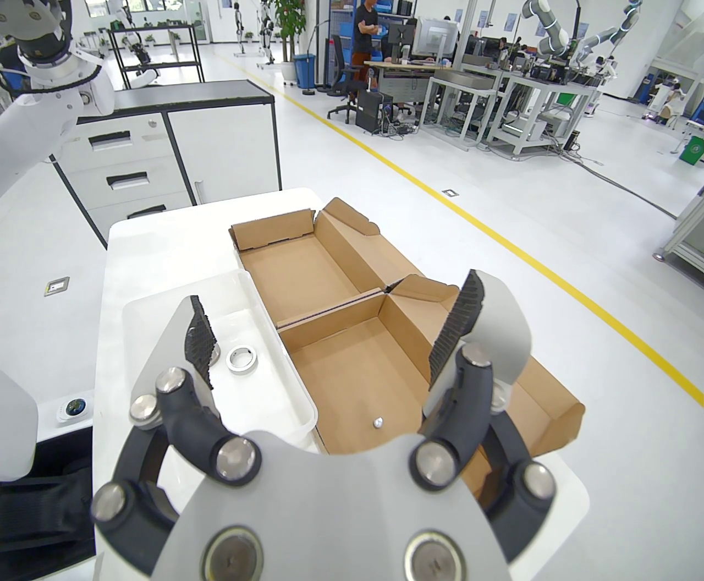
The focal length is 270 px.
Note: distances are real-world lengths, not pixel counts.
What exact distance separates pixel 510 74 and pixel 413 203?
93.57 inches

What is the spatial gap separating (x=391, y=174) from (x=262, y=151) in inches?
72.24

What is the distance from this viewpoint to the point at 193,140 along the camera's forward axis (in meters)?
0.946

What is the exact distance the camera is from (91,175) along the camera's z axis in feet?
2.918

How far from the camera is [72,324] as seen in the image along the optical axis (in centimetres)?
127.3

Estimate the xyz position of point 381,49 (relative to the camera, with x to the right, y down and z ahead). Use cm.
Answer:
(61.9, -333.4, 366.2)

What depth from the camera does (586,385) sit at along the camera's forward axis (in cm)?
117.3

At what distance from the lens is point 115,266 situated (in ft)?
1.981

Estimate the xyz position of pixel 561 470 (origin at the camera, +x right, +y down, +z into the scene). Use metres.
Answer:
(0.340, 0.288, 0.372)

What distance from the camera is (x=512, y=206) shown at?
2.300 meters

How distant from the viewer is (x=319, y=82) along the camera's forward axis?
5.193 metres

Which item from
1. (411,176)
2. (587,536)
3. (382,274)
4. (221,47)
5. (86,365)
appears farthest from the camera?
(221,47)

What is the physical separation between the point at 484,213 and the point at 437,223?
19.85 inches

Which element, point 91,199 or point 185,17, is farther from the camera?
point 185,17

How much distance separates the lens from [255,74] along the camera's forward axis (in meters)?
4.907

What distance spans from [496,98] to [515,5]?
340.5 cm

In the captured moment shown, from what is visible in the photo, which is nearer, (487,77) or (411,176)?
(411,176)

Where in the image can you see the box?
[352, 374]

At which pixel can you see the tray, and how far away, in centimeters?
(258, 396), 41.7 centimeters
